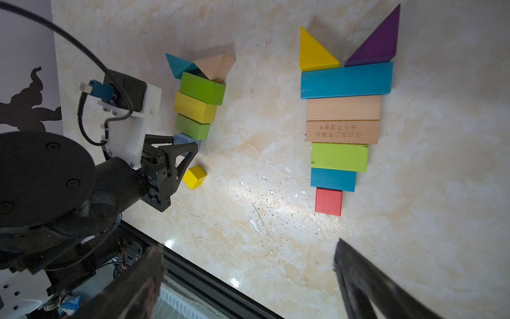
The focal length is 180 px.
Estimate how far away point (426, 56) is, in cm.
18.0
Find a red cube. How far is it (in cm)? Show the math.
Pixel: (328, 201)
Edges: (327, 214), (330, 189)
Size in the image = √((330 − 327)² + (214 − 189)²) = 25 px
True size ≈ 3.0 cm
Distance from the camera = focal length × true size / size in the image = 180 × 3.0 / 25 = 21.6 cm
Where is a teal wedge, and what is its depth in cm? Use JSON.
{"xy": [177, 64], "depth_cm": 27.2}
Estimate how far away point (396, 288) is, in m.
0.066
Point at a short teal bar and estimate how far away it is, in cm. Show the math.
Pixel: (332, 179)
Edges: (332, 189), (334, 169)
Size in the image = √((334 − 332)² + (189 − 169)²) = 20 px
True size ≈ 2.3 cm
Distance from the camera = focal length × true size / size in the image = 180 × 2.3 / 20 = 20.7 cm
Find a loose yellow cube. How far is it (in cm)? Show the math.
Pixel: (194, 177)
Edges: (186, 183), (203, 170)
Size in the image = √((203 − 186)² + (183 − 170)²) = 21 px
True size ≈ 3.5 cm
Distance from the camera = focal length × true size / size in the image = 180 × 3.5 / 21 = 30.0 cm
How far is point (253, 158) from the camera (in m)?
0.276
